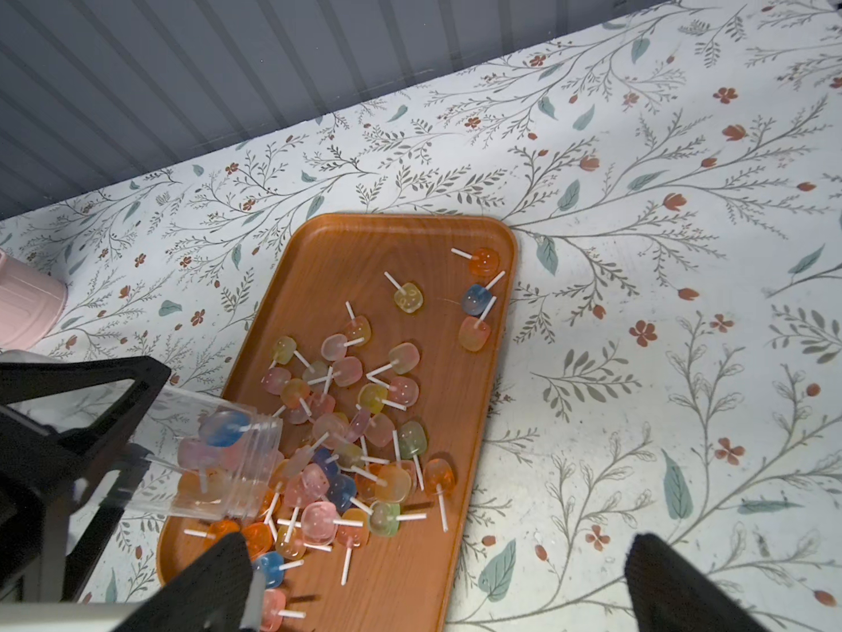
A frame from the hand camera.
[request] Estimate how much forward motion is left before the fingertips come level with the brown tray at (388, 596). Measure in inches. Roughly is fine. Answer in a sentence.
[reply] Along where the gripper points, the separation between its tips and the brown tray at (388, 596) is 3 inches.
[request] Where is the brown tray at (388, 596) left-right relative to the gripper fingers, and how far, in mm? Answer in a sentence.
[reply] Centering the tool tip on the brown tray at (388, 596) calls for a sideways translation of 35 millimeters to the left.
